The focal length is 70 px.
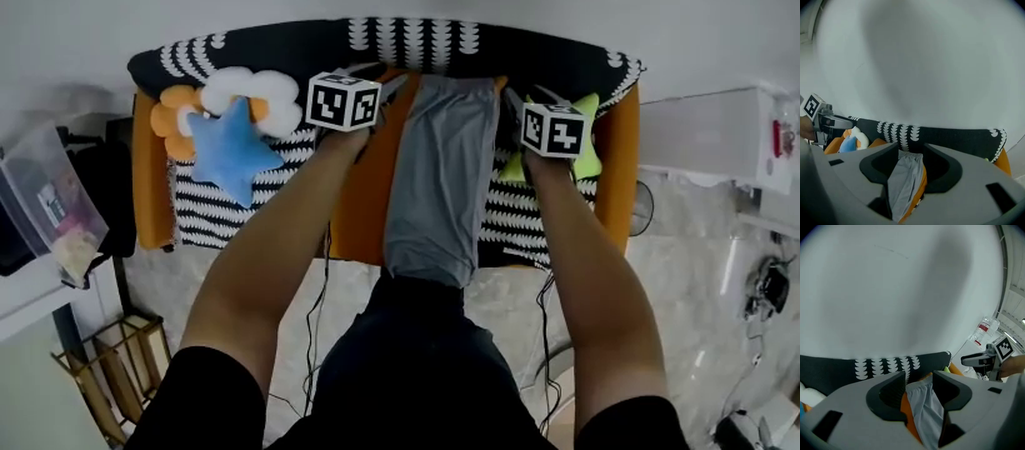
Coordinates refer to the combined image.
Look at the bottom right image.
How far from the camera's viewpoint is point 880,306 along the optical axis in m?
0.173

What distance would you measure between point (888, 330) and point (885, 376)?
0.172 m

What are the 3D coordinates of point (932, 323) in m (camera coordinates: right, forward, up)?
(0.093, 0.299, 0.066)

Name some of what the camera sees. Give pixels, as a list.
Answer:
- shorts (925, 407)

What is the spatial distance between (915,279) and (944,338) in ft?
1.296

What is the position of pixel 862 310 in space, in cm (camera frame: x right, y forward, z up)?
(-14.1, 15.5, 7.6)

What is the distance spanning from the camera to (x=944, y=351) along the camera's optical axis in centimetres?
56.8

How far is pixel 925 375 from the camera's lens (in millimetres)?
413

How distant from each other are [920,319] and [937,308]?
87 millimetres

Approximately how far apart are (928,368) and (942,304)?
0.387m

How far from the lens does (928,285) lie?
0.187 m

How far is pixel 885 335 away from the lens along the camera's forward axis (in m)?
0.235

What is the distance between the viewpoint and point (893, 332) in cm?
24.1

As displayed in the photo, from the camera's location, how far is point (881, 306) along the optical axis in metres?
0.174

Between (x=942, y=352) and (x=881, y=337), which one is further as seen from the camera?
(x=942, y=352)

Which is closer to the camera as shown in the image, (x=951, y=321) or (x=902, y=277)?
(x=902, y=277)

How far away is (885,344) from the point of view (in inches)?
10.14

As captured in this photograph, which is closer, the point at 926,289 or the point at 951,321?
the point at 926,289
